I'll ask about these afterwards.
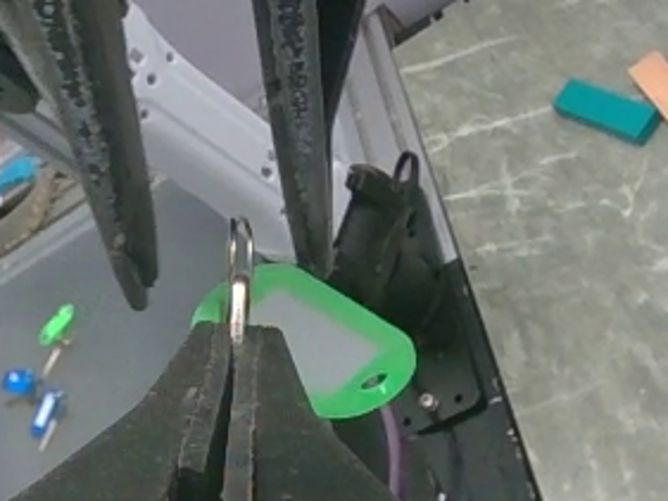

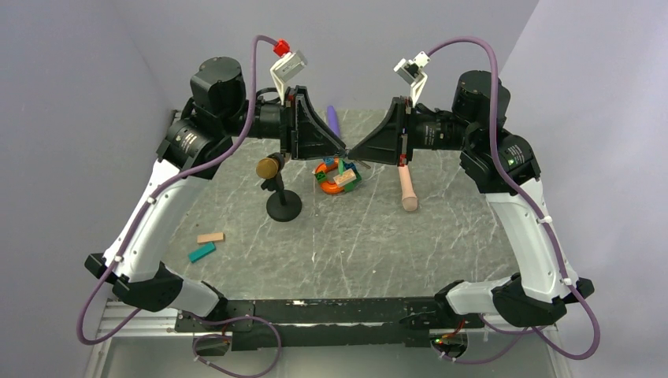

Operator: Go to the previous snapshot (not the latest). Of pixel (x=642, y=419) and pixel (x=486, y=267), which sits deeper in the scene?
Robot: pixel (x=486, y=267)
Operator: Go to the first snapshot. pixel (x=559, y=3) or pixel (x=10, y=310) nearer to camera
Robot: pixel (x=559, y=3)
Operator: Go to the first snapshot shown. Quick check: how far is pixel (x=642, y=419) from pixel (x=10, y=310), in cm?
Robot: 65.3 cm
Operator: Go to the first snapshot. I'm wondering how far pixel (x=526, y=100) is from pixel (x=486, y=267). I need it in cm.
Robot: 13.8 cm
